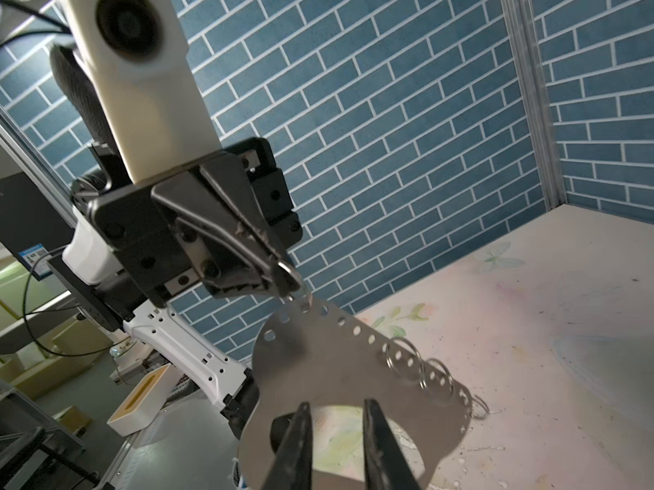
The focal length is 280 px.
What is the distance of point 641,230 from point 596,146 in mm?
178

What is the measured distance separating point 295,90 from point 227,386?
55.2 cm

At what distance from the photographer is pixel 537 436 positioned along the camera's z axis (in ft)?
1.044

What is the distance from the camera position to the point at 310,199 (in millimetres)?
679

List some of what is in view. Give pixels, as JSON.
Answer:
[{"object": "keyring", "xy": [404, 360]}]

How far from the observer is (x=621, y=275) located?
1.423ft

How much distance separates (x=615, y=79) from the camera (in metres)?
0.472

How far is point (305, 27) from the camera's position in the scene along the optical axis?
57.5 cm

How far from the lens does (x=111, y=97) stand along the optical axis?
12.1 cm

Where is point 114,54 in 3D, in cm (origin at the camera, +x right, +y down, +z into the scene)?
(-7.6, -6.4, 10.5)

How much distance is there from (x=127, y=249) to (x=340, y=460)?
43.9 centimetres

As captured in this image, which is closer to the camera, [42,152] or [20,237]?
[42,152]

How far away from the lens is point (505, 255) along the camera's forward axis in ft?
2.006

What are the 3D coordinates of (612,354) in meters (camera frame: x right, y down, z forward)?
(0.379, 0.136, 0.349)

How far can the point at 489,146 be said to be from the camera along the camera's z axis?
666 mm

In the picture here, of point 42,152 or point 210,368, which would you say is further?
point 42,152

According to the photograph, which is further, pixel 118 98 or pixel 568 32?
pixel 568 32

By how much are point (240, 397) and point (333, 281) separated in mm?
383
